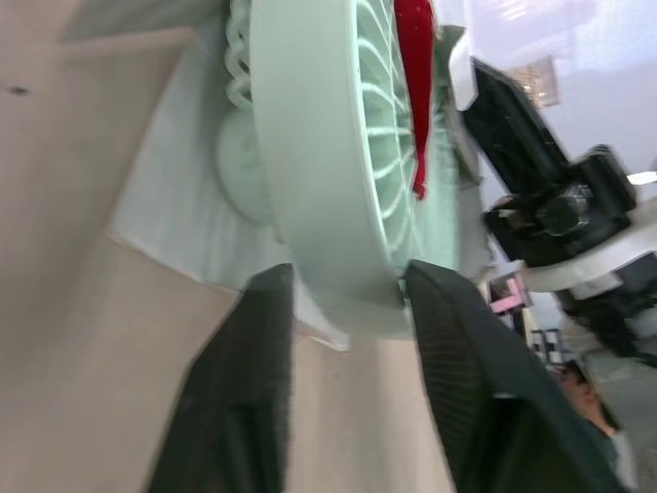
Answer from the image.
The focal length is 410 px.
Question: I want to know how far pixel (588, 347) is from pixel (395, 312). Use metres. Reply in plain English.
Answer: Between pixel (588, 347) and pixel (395, 312), the distance is 0.165 m.

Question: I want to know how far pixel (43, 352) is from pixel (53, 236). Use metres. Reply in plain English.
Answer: Between pixel (43, 352) and pixel (53, 236), the distance is 0.028 m.

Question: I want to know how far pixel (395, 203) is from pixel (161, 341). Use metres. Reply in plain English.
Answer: Between pixel (395, 203) and pixel (161, 341), the distance is 0.082 m.

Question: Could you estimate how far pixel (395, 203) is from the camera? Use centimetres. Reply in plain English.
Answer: The camera sees pixel (395, 203) at a depth of 9.3 cm.

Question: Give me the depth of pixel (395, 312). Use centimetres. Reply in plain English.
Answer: Pixel (395, 312) sits 9.7 cm from the camera.

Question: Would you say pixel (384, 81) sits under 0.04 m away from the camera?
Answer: No.

